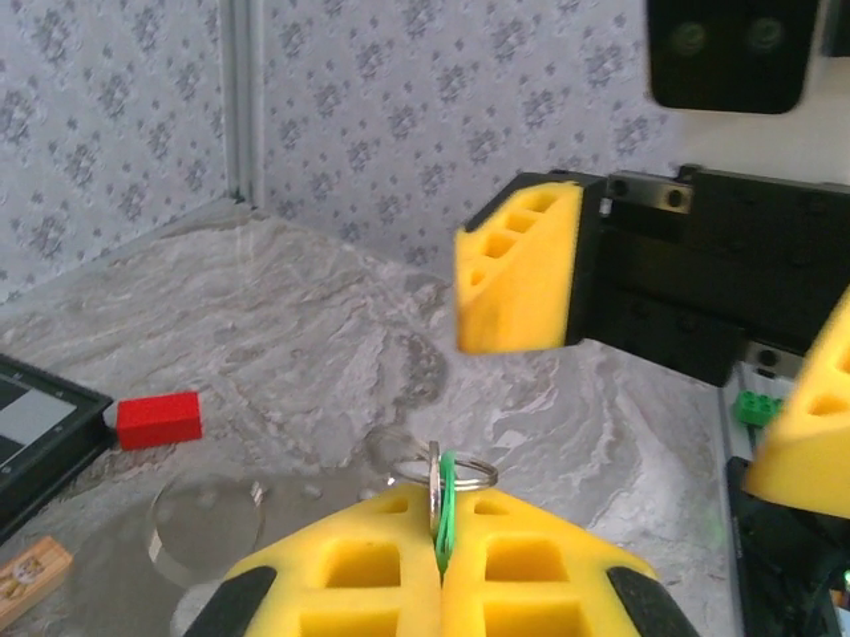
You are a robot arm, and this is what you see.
right or left: where does the red block at x=152, y=421 have to go to get to the green tag?
Answer:
right
At a 60 mm opening, is the red block at x=152, y=421 too wide for the gripper fingers?
Answer:
nope
i need to know: does the green tag go farther from the camera or closer to the camera when it's moved to the red block at x=152, y=421?
Answer:
farther
